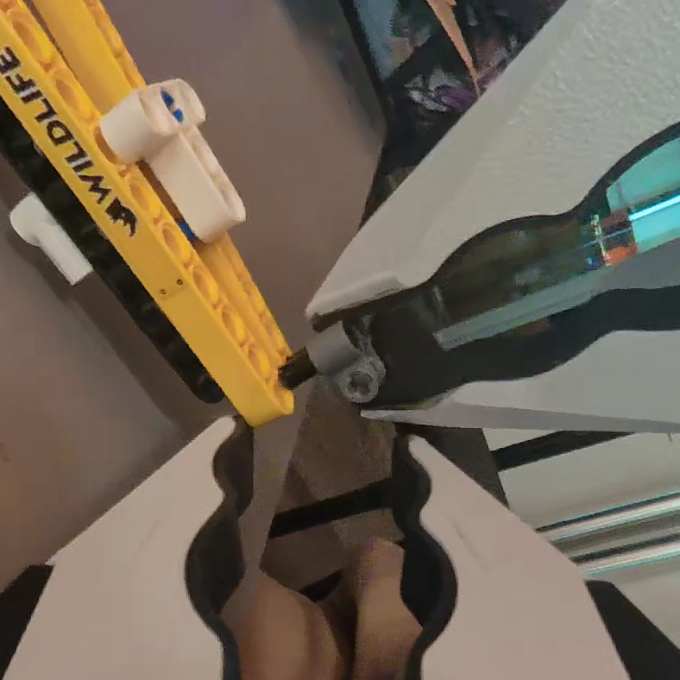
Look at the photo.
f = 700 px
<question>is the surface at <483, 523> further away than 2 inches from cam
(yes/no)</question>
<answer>yes</answer>
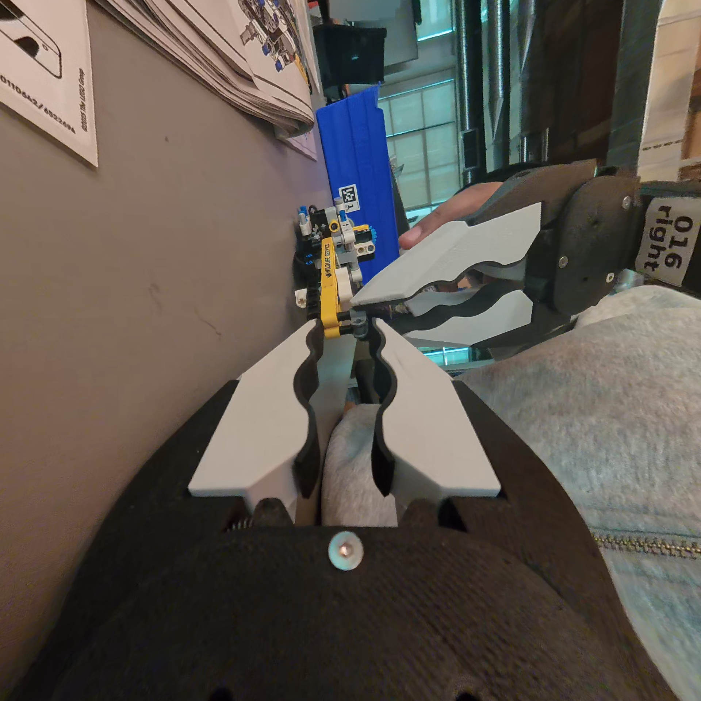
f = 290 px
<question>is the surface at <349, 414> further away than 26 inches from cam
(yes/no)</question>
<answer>no</answer>
